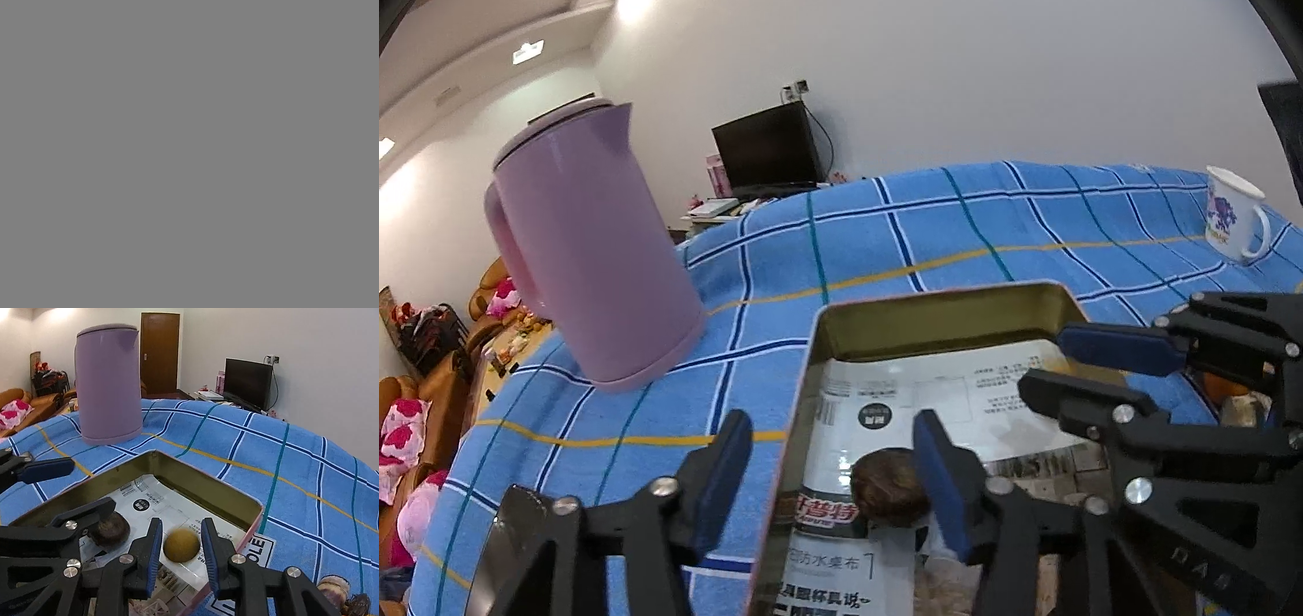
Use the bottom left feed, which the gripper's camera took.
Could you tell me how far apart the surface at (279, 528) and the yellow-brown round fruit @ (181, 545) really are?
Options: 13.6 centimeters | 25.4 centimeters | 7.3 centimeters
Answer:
13.6 centimeters
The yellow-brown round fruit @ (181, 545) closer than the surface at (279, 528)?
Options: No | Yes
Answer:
Yes
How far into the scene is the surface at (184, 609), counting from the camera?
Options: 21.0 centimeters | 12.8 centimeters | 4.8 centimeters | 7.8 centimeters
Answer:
7.8 centimeters
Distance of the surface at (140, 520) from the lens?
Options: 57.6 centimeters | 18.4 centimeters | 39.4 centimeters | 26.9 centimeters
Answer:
18.4 centimeters
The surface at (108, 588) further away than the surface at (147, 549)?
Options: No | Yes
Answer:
No
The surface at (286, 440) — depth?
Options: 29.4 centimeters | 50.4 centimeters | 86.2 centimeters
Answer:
29.4 centimeters
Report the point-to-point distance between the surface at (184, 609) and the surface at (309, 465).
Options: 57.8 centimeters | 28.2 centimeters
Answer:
28.2 centimeters
